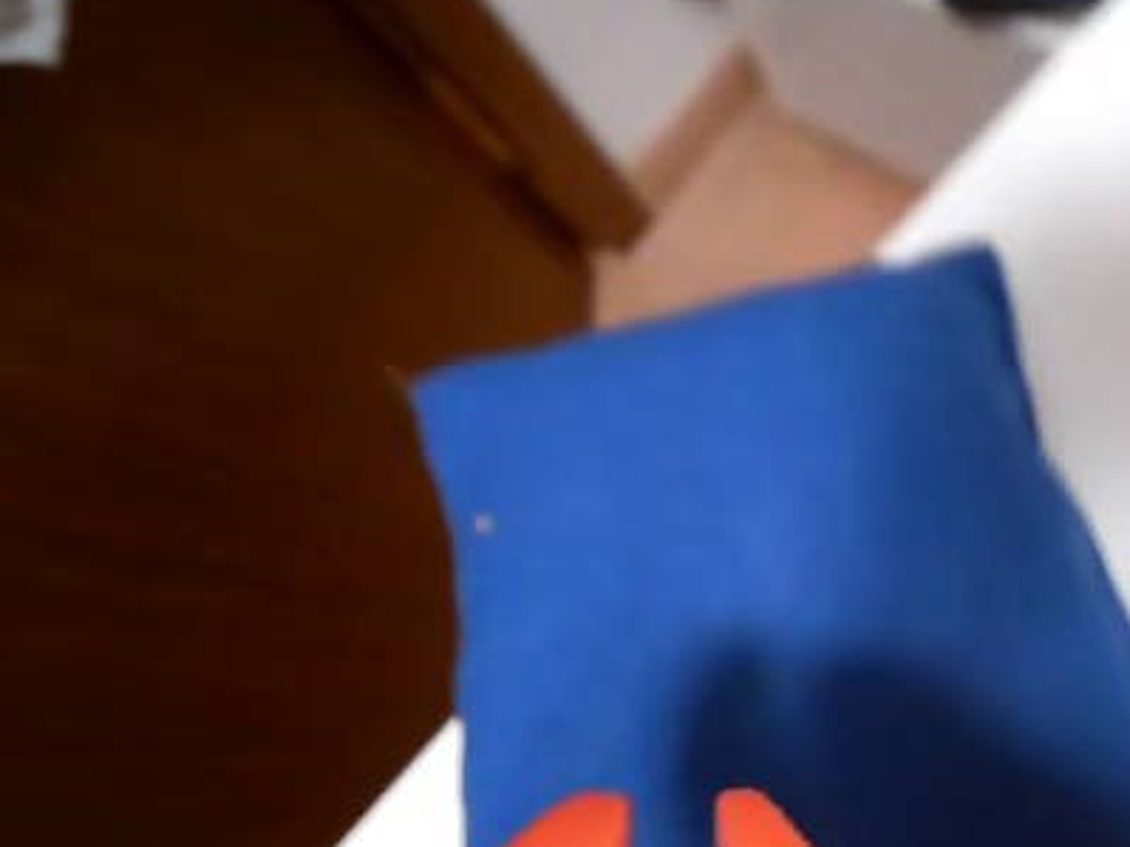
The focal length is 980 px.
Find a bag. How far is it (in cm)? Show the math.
Location: (800, 604)
Edges: (466, 742), (1122, 611)
Span in the image = √((1122 - 466)² + (742 - 611)²) = 669 px
Actual span ≈ 9.3 cm
Depth = focal length · actual span / span in the image = 980 · 9.3 / 669 = 13.6 cm
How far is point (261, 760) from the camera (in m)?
0.497
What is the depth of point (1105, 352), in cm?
13.8
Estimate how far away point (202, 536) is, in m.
0.477
